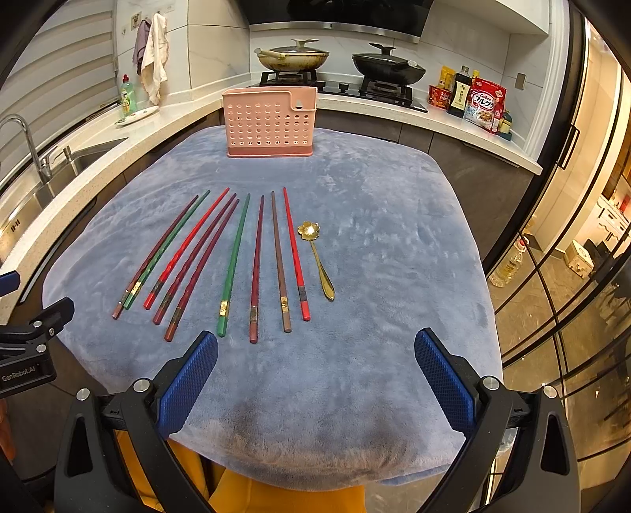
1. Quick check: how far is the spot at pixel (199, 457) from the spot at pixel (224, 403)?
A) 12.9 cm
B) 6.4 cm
B
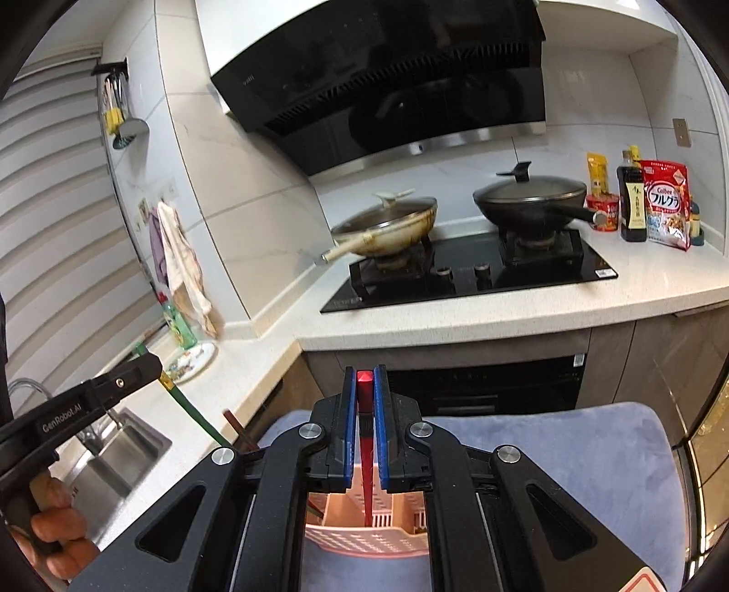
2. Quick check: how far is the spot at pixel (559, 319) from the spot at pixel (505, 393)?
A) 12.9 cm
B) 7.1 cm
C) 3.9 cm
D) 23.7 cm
D
